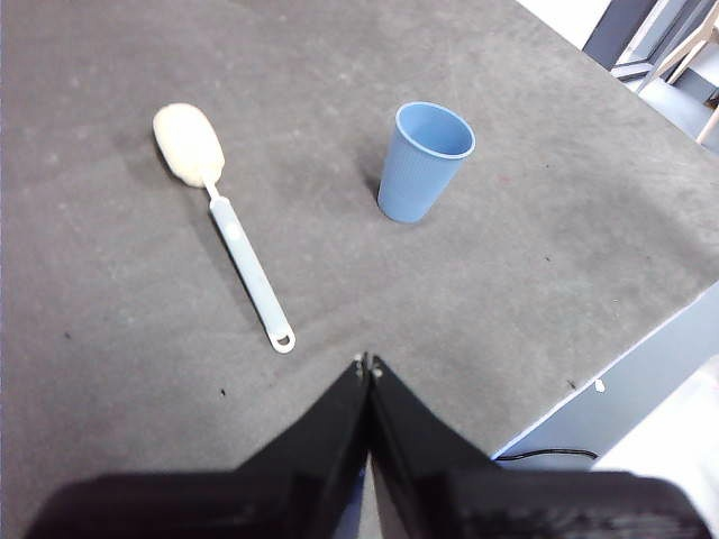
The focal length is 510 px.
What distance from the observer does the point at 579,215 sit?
65.6 cm

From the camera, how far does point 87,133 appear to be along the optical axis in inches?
20.34

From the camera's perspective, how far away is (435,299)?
0.503 metres

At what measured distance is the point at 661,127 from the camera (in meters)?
0.877

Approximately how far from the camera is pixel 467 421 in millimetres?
430

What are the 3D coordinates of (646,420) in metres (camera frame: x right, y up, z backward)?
(0.263, -0.142, -0.484)

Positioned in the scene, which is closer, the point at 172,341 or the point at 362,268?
the point at 172,341

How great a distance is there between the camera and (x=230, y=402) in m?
0.385

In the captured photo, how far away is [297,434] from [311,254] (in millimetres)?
411

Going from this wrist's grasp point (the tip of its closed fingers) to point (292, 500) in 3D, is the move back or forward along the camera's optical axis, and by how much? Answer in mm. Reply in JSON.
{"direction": "back", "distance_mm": 78}

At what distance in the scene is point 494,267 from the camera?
554 mm

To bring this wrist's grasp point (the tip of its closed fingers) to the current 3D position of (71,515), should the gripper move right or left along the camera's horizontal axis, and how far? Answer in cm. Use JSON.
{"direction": "left", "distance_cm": 3.0}

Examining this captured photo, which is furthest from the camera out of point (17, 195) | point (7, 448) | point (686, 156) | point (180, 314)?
point (686, 156)

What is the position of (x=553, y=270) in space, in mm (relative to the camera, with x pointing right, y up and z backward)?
(210, 0, -578)

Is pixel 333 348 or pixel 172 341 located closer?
pixel 172 341

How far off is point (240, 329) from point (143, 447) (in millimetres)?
115

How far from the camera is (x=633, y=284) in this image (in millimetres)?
601

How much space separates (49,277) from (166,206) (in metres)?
0.120

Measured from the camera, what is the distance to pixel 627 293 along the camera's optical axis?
58.9cm

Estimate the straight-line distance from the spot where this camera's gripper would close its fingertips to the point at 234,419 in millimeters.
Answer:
278

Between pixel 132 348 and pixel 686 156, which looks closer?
pixel 132 348

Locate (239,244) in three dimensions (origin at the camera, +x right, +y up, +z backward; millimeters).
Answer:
(-115, 23, -457)

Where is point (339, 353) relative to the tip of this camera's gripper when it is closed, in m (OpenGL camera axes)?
(-0.024, -0.044, -0.304)

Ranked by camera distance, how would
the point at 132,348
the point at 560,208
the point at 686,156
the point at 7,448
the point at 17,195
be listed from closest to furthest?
the point at 7,448
the point at 132,348
the point at 17,195
the point at 560,208
the point at 686,156

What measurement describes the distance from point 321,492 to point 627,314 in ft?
1.881

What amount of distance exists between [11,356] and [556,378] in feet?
1.475

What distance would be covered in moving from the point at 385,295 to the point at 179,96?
1.118 ft
